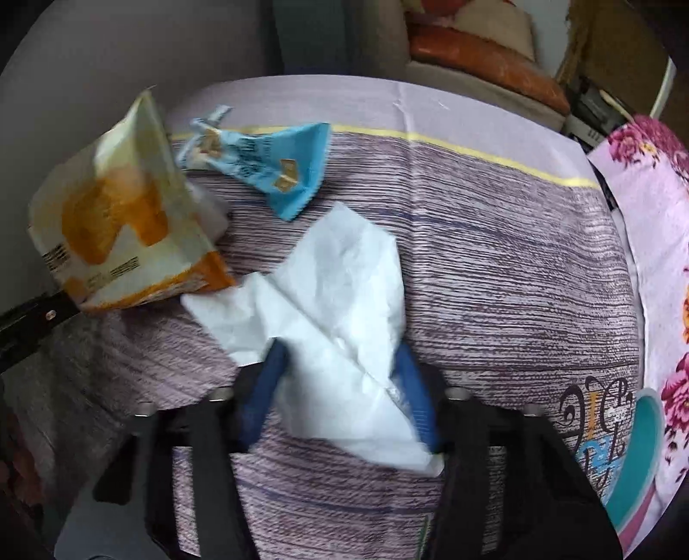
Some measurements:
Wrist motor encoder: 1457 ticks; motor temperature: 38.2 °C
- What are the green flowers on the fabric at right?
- The flowers on the fabric at right are mostly pink, not green.
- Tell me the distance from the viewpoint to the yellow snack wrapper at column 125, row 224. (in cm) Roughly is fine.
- 10 cm.
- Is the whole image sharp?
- No, parts of it are blurry, including the gripper in the foreground.
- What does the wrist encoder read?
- The wrist motor encoder reads 1457 ticks.
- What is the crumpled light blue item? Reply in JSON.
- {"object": "wrapper"}
